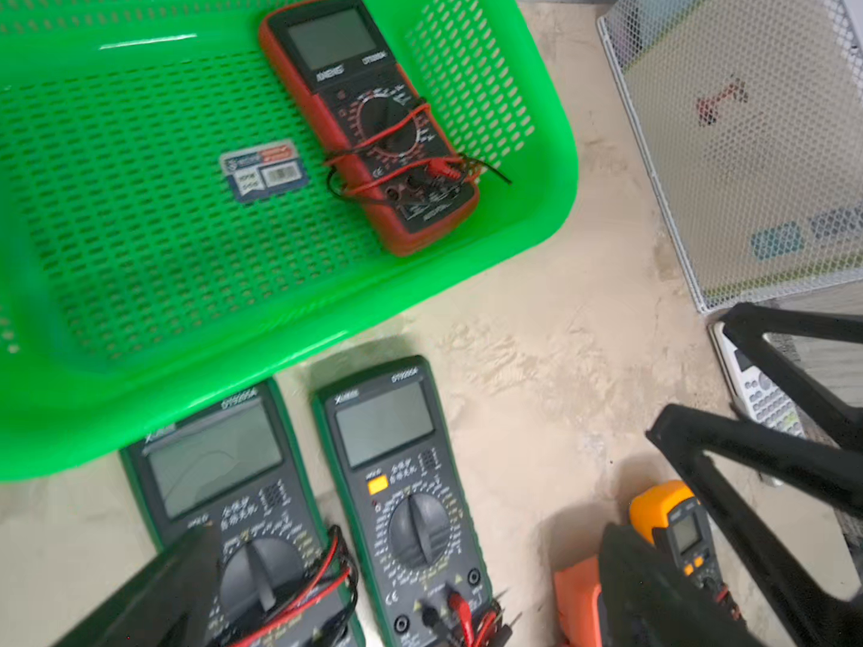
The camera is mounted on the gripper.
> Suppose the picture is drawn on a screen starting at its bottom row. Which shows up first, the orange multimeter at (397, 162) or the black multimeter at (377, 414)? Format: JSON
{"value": "the black multimeter"}
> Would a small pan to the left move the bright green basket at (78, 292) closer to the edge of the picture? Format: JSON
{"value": "no"}
